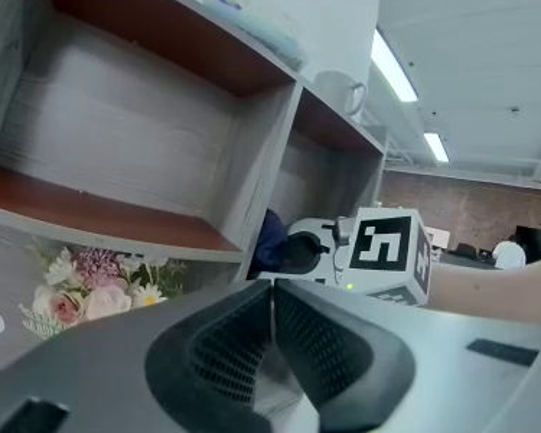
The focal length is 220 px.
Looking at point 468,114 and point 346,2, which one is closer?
point 346,2

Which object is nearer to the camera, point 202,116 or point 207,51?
point 207,51

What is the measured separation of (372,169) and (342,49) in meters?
0.321

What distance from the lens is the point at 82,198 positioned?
203 millimetres

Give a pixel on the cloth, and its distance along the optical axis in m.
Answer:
(267, 240), 0.265 m

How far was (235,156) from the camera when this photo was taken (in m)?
0.289

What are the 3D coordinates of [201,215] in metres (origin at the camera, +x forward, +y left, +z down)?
(0.325, 0.104, 0.001)

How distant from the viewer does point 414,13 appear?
111.8 centimetres

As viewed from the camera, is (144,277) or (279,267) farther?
(279,267)

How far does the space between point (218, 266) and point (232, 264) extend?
0.090 feet

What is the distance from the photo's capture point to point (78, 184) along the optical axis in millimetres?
220

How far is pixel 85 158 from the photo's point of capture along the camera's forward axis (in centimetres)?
21.6

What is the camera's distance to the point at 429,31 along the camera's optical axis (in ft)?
4.010

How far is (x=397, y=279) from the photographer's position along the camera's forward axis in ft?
0.498

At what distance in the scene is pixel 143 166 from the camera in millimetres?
260

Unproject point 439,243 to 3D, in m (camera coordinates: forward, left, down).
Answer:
(3.743, -3.305, 0.661)

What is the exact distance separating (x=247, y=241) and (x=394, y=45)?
8.176 feet

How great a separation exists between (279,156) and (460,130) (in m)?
3.862
